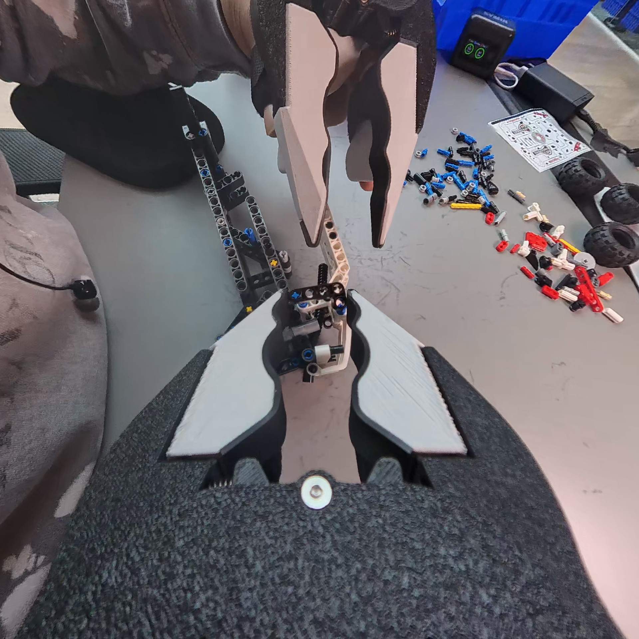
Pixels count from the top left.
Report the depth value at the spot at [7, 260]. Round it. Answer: About 15 centimetres from the camera.
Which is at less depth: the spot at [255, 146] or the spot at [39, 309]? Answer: The closer one is the spot at [39, 309].
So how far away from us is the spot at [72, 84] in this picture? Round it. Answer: Roughly 25 centimetres.
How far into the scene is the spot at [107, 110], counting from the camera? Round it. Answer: Close to 25 centimetres.
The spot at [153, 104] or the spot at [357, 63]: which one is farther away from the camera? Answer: The spot at [153, 104], by depth.
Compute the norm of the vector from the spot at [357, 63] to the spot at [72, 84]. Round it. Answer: It comes to 28 centimetres.
